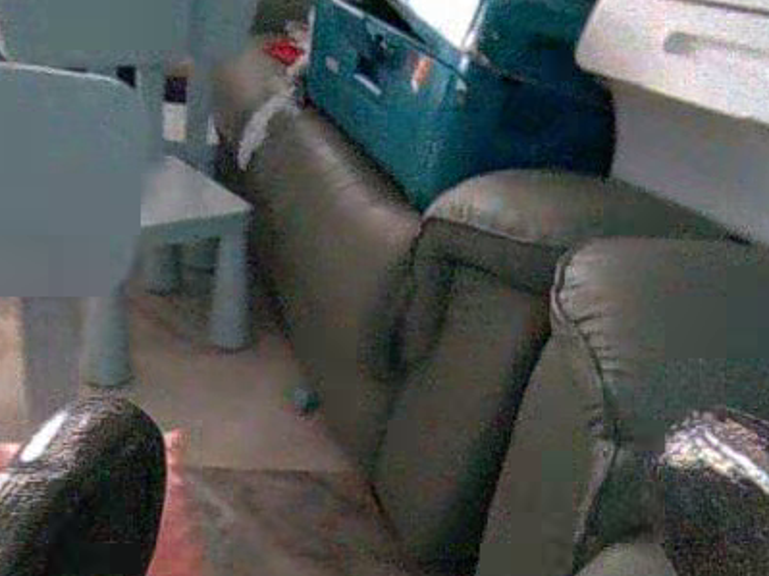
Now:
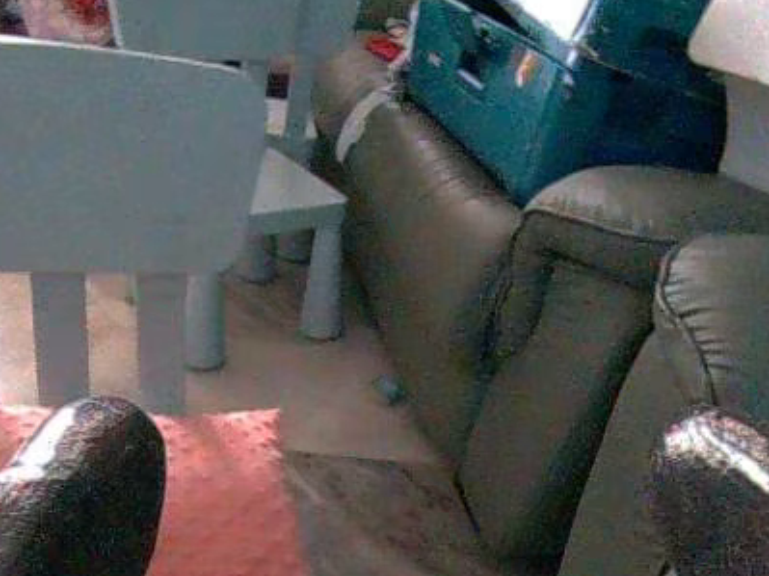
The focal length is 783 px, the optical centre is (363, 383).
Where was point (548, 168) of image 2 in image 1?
[445, 173]
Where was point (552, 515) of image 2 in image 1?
[465, 520]
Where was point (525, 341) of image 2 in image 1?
[431, 348]
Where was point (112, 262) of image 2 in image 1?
out of view
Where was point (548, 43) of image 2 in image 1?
[440, 48]
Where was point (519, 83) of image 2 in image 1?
[415, 88]
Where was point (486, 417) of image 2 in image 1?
[397, 424]
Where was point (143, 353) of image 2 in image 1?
[31, 379]
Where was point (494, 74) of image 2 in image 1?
[390, 79]
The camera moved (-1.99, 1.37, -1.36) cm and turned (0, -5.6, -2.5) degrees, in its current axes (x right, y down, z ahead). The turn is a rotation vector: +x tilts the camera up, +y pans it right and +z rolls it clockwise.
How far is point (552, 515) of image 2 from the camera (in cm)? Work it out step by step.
Same point in image 1: (465, 520)
Lens distortion: small
With the camera's turn undone = (465, 520) rotated by (0, 5.6, 2.5) degrees = (538, 528)
Disparity in x = 538 − 552 = -14 px
Pixels from centre = 538 − 363 = 175 px
Depth = (focal length × move right − pixels from centre × move ahead) / disparity = (783 × (-1.99) − 175 × (-1.36)) / (-14) = (-1558.17 − (-238)) / (-14) = -1320.17 / (-14) = 94.3 cm
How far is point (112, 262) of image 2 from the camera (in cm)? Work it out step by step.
Same point in image 1: out of view, so can't triangulate
Estimated depth ≈ 71.4 cm
